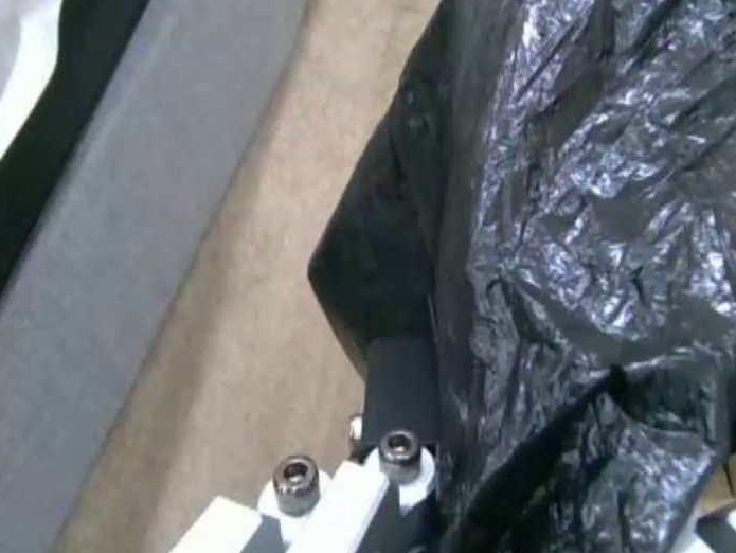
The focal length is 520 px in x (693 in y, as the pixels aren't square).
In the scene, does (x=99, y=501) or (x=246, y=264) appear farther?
(x=246, y=264)

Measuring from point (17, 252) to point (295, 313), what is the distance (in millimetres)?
246

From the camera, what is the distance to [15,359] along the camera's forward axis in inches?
15.44

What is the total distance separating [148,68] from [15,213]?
0.151m

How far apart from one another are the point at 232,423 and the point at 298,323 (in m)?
0.098

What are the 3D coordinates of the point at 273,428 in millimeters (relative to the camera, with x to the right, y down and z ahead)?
(-90, 110, 499)

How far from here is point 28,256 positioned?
383mm

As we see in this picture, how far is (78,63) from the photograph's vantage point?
0.397 meters

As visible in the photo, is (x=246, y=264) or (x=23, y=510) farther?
(x=246, y=264)

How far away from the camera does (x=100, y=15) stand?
41.1 centimetres

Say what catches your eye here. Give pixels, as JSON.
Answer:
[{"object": "crinkly black bag", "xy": [585, 249]}]

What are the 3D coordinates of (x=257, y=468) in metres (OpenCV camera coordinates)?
(-0.102, 0.135, 0.485)

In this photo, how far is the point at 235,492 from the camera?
48.0 centimetres

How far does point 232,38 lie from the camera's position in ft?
1.900

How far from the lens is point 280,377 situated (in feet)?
1.705

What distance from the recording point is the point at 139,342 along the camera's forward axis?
52.9cm

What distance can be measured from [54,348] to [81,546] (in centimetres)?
15.3
